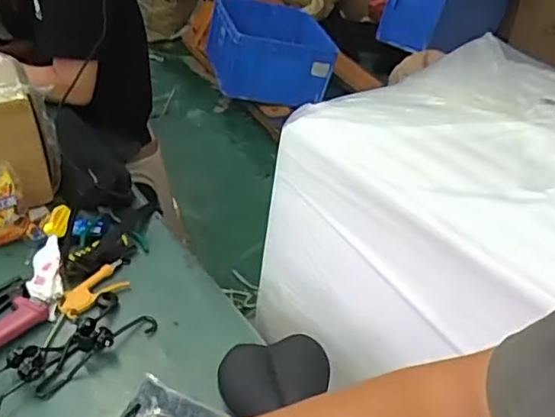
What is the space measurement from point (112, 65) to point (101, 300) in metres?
0.812

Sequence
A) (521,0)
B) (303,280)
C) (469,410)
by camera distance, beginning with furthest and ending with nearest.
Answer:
1. (521,0)
2. (303,280)
3. (469,410)

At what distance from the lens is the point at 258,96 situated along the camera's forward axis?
2.723m

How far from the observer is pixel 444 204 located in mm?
791

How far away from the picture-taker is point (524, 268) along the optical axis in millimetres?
733

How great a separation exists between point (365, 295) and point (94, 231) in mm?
532

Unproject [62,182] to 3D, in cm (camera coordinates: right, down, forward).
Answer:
(-44.3, -5.4, 122.1)

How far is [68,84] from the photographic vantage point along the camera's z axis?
1.458 metres

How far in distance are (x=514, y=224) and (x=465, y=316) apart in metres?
0.135

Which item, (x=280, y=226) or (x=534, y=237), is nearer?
(x=534, y=237)

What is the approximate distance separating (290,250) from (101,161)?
0.464m

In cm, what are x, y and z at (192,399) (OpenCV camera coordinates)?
(-12.5, 28.1, 87.7)

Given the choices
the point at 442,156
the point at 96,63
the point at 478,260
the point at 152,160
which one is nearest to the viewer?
the point at 478,260

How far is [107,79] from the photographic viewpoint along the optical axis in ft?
5.291

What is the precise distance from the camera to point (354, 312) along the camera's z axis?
955 millimetres

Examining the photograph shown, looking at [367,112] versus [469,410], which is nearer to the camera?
[469,410]

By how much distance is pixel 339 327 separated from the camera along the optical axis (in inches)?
38.96

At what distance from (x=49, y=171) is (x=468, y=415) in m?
0.984

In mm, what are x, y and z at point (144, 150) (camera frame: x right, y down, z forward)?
(-406, -176, 1814)

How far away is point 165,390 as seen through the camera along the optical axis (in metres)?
0.877

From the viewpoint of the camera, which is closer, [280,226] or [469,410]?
[469,410]

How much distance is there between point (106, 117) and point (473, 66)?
3.329 feet

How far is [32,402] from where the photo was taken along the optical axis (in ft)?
2.848
